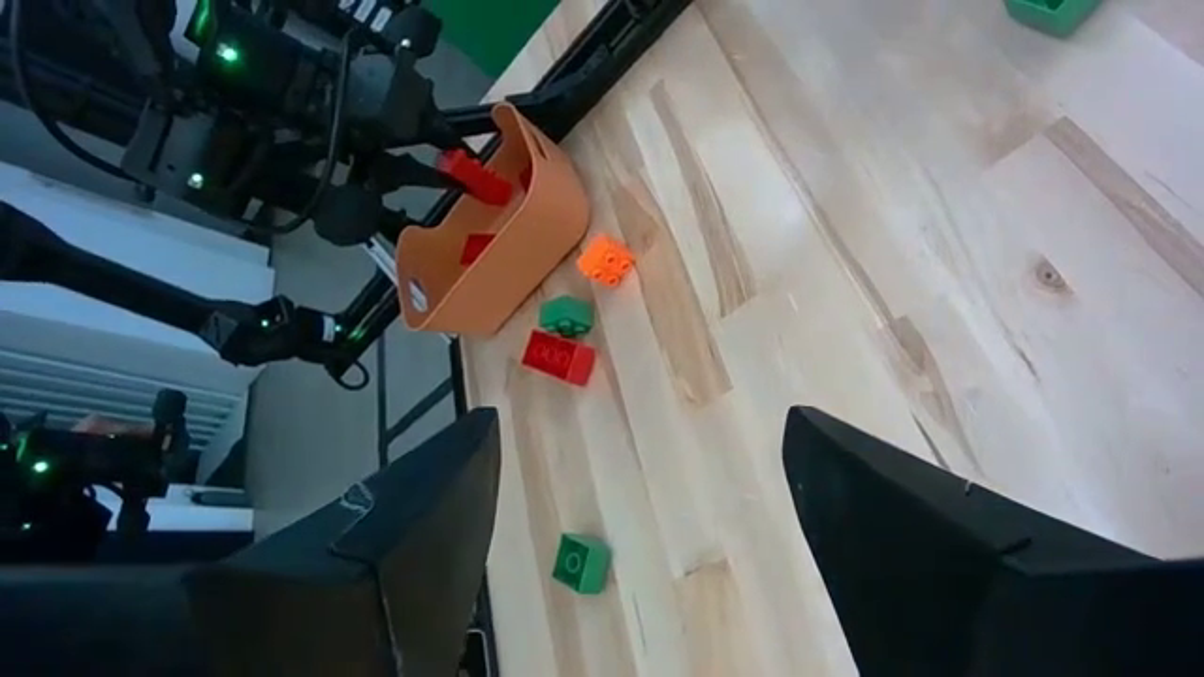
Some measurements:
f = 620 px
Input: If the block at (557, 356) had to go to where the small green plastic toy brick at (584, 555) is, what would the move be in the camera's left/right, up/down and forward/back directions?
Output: 2.3 cm to the right, 13.3 cm down, 7.2 cm back
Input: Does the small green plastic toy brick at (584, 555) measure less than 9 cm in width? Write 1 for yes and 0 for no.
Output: 1
